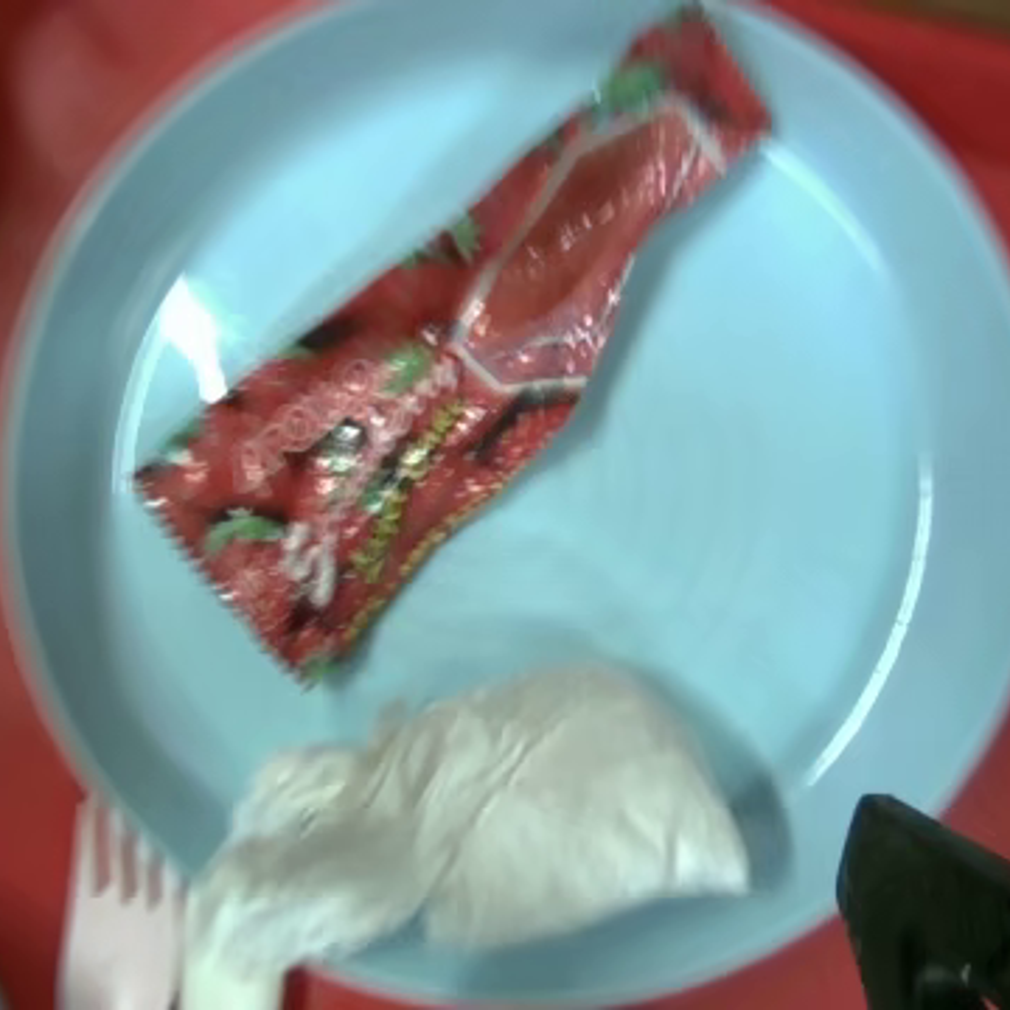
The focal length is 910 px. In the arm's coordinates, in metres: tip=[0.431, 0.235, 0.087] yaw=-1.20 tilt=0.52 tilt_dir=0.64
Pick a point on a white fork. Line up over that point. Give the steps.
White fork: at (122, 927)
Spot straight below the gripper: (463, 725)
Error right in the image ≈ -0.071 m
Error up in the image ≈ -0.047 m
Image right, in the arm's axes = (cos(yaw), sin(yaw)) = (cos(-1.20), sin(-1.20)) = (0.362, -0.932)
Image up, in the arm's axes = (-sin(yaw), cos(yaw)) = (0.932, 0.362)
Move = error right × image right + error up × image up = -0.071 × (0.362, -0.932) + (-0.047) × (0.932, 0.362) = (-0.070, 0.049) m
Goal = tip + move = (0.431, 0.235) + (-0.070, 0.049) = (0.361, 0.284) m
Length of the move = √((-0.070)² + 0.049²) = 0.085 m
Lined up to begin with (within 0.02 m)? 0.085 ≥ 0.02, so no
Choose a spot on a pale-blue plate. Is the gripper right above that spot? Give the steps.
Pale-blue plate: at (770, 537)
Spot straight below the gripper: (463, 725)
Error right in the image ≈ 0.056 m
Error up in the image ≈ 0.034 m
Image right, in the arm's axes = (cos(yaw), sin(yaw)) = (cos(-1.20), sin(-1.20)) = (0.362, -0.932)
Image up, in the arm's axes = (-sin(yaw), cos(yaw)) = (0.932, 0.362)
Move = error right × image right + error up × image up = 0.056 × (0.362, -0.932) + 0.034 × (0.932, 0.362) = (0.052, -0.040) m
Goal = tip + move = (0.431, 0.235) + (0.052, -0.040) = (0.483, 0.195) m
Length of the move = √(0.052² + (-0.040)²) = 0.066 m
Lined up (within 0.02 m)? 0.066 ≥ 0.02, so no
